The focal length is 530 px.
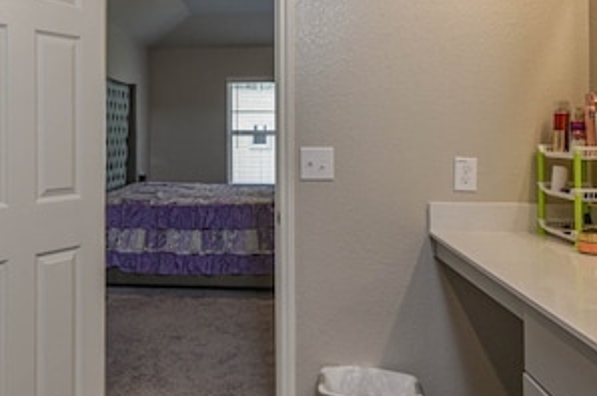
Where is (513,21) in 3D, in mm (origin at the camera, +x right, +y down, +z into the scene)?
(755, -652, 2013)

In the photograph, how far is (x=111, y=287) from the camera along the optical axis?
4.30 metres

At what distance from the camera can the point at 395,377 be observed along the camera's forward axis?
2.09m

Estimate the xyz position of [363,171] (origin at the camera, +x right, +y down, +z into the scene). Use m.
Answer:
(0.22, -0.11, 2.04)

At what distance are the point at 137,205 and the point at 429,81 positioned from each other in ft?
9.30

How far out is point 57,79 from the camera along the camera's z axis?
1717mm

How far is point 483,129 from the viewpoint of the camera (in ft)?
6.77

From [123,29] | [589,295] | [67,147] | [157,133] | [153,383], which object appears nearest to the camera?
[589,295]

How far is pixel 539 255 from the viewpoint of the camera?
5.79 feet

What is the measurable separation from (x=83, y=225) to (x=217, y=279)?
2425mm

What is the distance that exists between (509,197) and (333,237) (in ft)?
2.12

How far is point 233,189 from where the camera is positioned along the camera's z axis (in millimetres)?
5197

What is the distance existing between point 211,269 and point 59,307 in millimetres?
2296

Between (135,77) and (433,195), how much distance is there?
532 centimetres

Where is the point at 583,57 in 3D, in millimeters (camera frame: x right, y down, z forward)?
(992, -521, 2054)

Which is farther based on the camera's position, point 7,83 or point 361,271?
point 361,271

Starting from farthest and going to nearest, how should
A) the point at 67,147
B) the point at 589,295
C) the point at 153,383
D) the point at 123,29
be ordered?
the point at 123,29 > the point at 153,383 > the point at 67,147 > the point at 589,295

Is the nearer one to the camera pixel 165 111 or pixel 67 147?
pixel 67 147

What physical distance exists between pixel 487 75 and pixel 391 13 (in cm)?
41

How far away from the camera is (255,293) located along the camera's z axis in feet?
14.0

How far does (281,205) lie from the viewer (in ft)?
6.65

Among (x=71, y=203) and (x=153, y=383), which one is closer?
(x=71, y=203)

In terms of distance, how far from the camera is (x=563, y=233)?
6.44 ft
